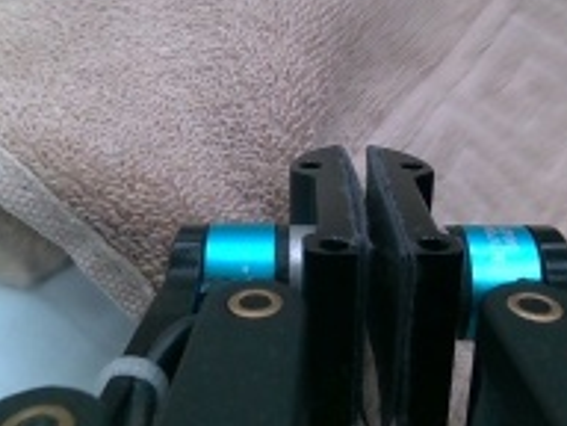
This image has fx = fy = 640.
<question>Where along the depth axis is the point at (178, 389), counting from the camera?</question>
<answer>6 centimetres</answer>
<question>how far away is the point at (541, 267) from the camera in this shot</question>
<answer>8 centimetres</answer>
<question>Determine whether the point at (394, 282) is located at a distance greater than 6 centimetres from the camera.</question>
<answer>yes</answer>
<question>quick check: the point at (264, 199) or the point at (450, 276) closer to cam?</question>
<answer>the point at (450, 276)</answer>
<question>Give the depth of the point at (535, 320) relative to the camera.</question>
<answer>7 centimetres</answer>
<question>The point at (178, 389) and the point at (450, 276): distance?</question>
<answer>4 centimetres</answer>
